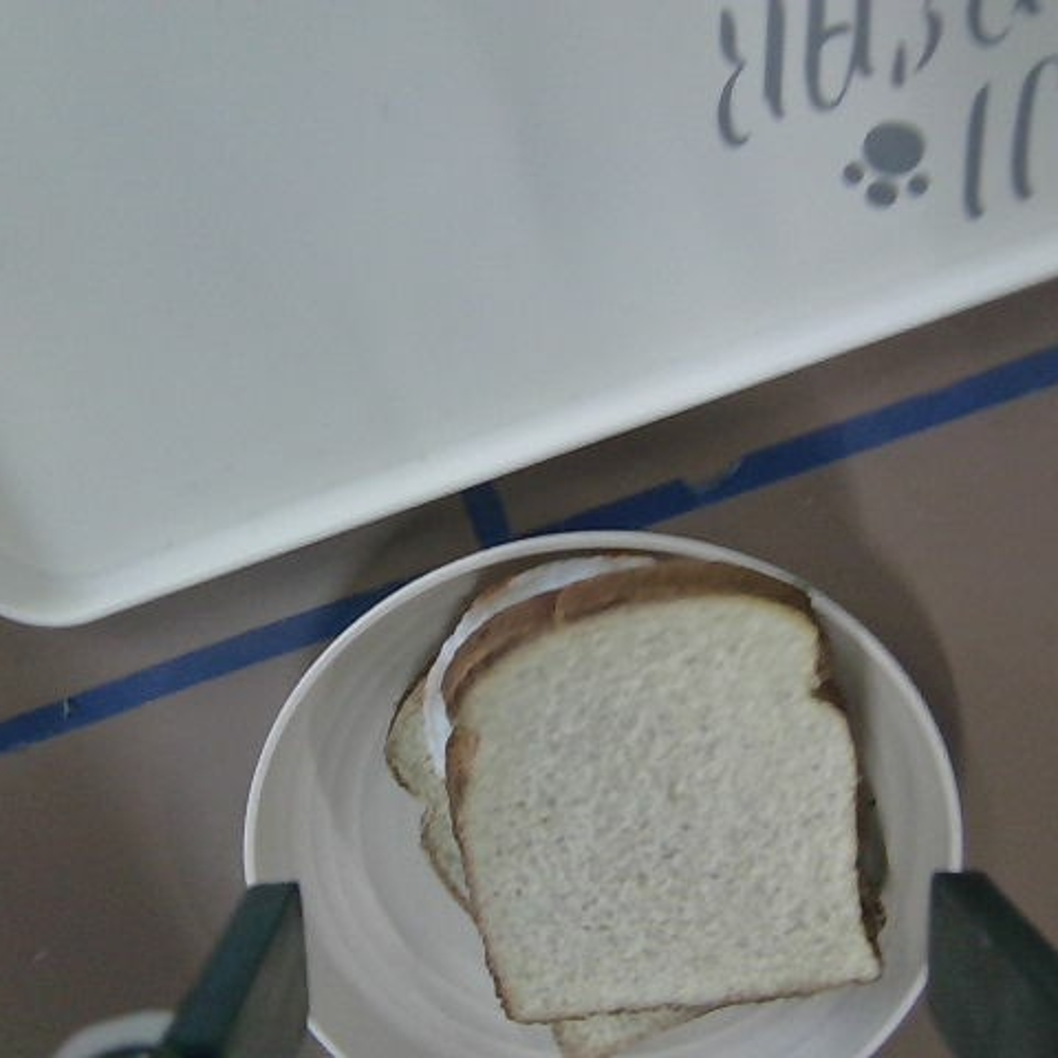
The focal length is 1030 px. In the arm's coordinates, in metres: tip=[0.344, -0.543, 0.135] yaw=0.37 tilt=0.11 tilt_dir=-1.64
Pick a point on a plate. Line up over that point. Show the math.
Plate: pixel (400, 981)
Going straight down, the gripper lands at: (601, 693)
Gap right in the picture ≈ -0.062 m
Gap up in the picture ≈ -0.113 m
Picture right, in the arm's axes = (cos(yaw), sin(yaw)) = (cos(0.37), sin(0.37)) = (0.932, 0.362)
Picture up, in the arm's axes = (-sin(yaw), cos(yaw)) = (-0.362, 0.932)
Move = gap right × picture right + gap up × picture up = -0.062 × (0.932, 0.362) + (-0.113) × (-0.362, 0.932) = (-0.017, -0.128) m
Goal = tip + move = (0.344, -0.543) + (-0.017, -0.128) = (0.327, -0.671) m
Length of the move = √((-0.017)² + (-0.128)²) = 0.129 m
Already lined up (within 0.02 m)? 0.129 ≥ 0.02, so no
